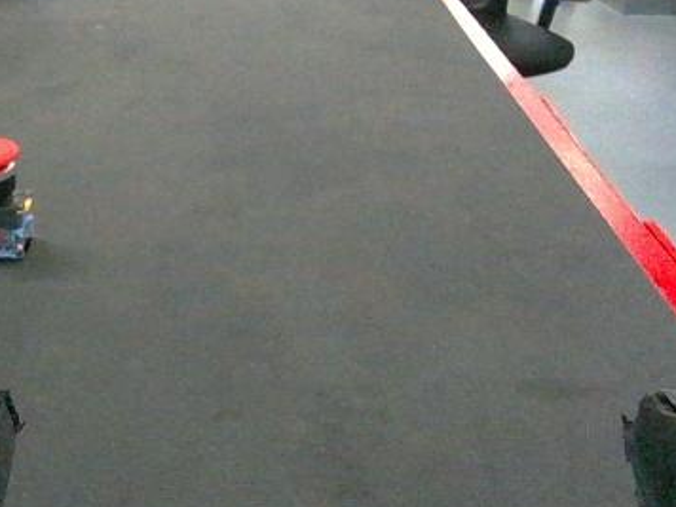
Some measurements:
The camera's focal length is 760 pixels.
Prompt: Give me the range from the camera to pixel 143,217.
(A) 26.6 cm
(B) 57.1 cm
(C) 12.4 cm
Response: B

Prompt: Tell me the distance from the viewpoint to pixel 325,247.
(A) 36.7 cm
(B) 55.3 cm
(C) 16.1 cm
(D) 24.3 cm
Response: B

Prompt: When you look at this picture and think about how far things are from the camera, which would you say is nearer, pixel 293,308 or pixel 405,244?
(A) pixel 293,308
(B) pixel 405,244
Response: A

Prompt: For my depth test, please say which of pixel 181,416 and pixel 530,363 is the farther object.
(A) pixel 181,416
(B) pixel 530,363
Response: B

Prompt: How far into the scene is pixel 190,306, counting from the camera?
(A) 47.7 cm
(B) 152.1 cm
(C) 85.2 cm
Response: A

Prompt: How distant is pixel 293,308 from pixel 325,247?
(A) 8.1 cm
(B) 17.3 cm
Response: A

